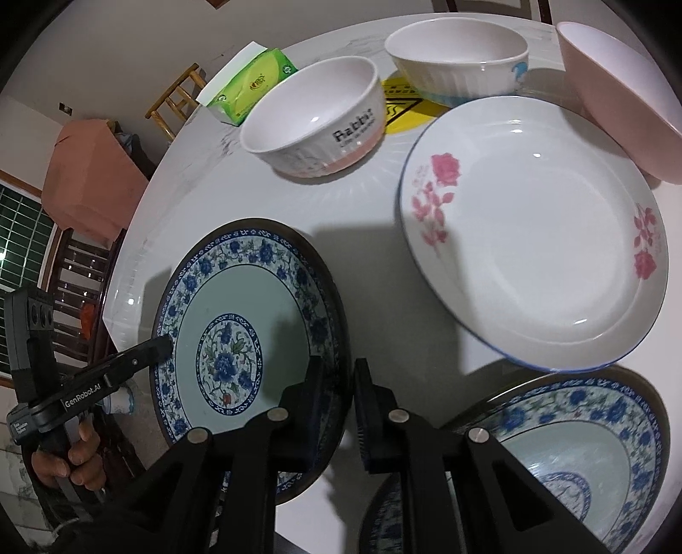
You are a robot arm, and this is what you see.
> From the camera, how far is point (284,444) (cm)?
6.9
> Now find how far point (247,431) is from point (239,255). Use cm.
13.9
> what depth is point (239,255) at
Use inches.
7.1
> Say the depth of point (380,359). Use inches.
5.6
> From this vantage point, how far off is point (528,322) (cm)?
10.6
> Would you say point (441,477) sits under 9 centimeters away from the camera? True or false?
true
